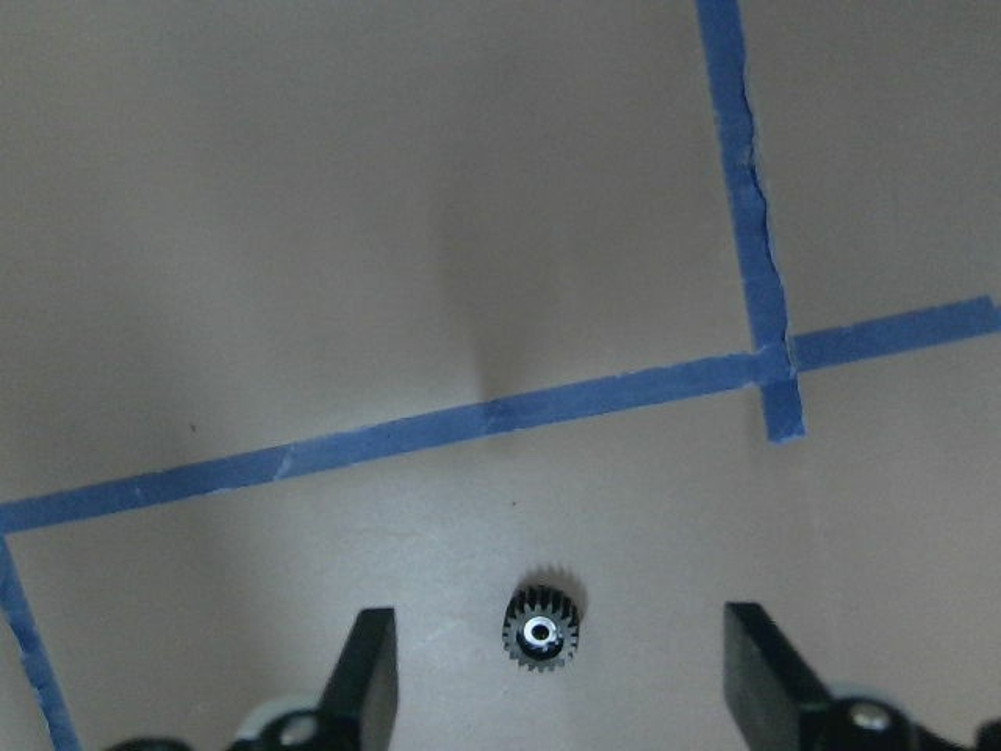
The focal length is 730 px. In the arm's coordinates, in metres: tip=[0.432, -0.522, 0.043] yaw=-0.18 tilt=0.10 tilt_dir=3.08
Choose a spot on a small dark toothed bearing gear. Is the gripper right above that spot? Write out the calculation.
Small dark toothed bearing gear: pixel (540, 618)
Spot straight below the gripper: (563, 553)
Gap right in the picture ~ -0.007 m
Gap up in the picture ~ -0.019 m
Picture right, in the arm's axes = (cos(yaw), sin(yaw)) = (cos(-0.18), sin(-0.18)) = (0.984, -0.179)
Picture up, in the arm's axes = (-sin(yaw), cos(yaw)) = (0.179, 0.984)
Move = gap right * picture right + gap up * picture up = -0.007 * (0.984, -0.179) + (-0.019) * (0.179, 0.984) = (-0.010, -0.017) m
New position = tip + move = (0.432, -0.522) + (-0.010, -0.017) = (0.422, -0.539) m
Distance to move = sqrt((-0.010)**2 + (-0.017)**2) = 0.01972 m
Lined up (within 0.02 m)? 0.01972 < 0.02, so yes
